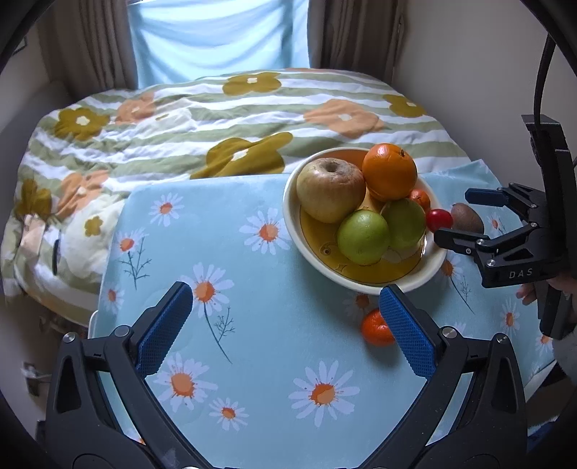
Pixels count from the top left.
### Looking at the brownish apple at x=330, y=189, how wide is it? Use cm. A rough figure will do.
Looks like 7 centimeters.

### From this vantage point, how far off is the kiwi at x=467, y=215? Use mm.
230 millimeters.

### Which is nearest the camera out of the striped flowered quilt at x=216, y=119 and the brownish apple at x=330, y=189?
The brownish apple is the nearer one.

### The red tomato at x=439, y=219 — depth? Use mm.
I'd say 206 millimeters.

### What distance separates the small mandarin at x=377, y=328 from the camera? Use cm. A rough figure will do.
Around 17 centimeters.

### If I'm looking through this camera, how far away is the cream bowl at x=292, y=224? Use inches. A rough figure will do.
About 8 inches.

